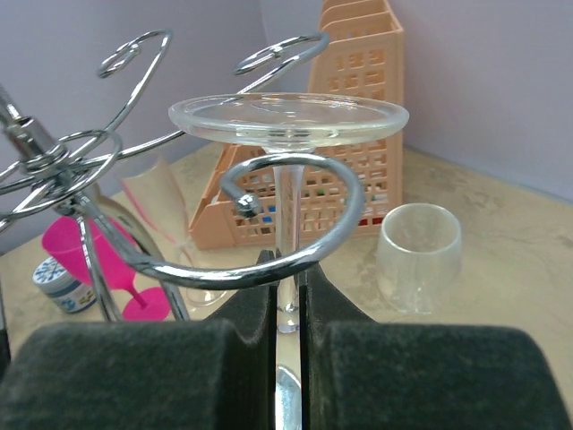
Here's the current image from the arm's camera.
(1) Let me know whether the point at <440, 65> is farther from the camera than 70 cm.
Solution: No
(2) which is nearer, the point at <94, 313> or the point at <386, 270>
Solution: point at <386, 270>
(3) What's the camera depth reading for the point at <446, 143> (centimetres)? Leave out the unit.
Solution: 62.5
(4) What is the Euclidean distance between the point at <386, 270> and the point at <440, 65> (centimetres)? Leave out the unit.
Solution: 43.7
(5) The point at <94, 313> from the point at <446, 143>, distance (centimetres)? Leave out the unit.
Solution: 63.7
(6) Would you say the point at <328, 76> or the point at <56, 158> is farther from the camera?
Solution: point at <328, 76>
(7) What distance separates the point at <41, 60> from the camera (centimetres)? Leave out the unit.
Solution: 61.7
